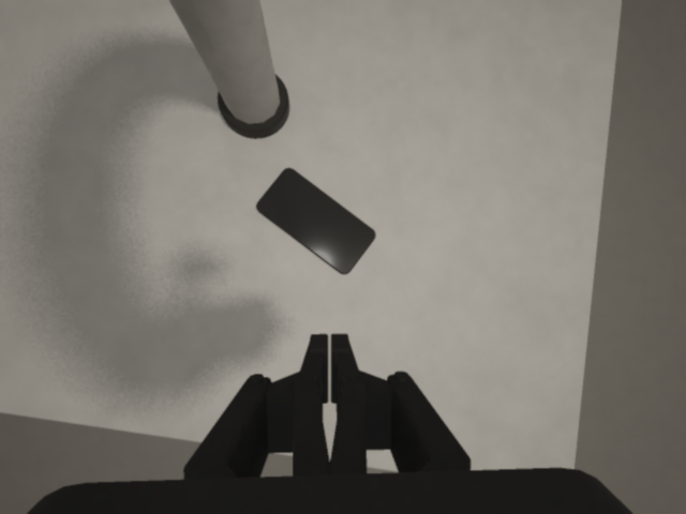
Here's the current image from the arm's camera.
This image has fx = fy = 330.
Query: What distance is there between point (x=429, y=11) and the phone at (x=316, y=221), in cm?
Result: It's about 34.5cm.
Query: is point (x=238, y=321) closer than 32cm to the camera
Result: nope
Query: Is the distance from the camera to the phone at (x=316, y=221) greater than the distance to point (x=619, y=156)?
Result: nope
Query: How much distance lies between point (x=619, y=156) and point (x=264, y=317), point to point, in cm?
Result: roughly 170.7cm
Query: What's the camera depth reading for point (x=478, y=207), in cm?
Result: The depth is 44.9cm.
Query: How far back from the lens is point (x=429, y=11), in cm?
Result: About 47.0cm from the camera.
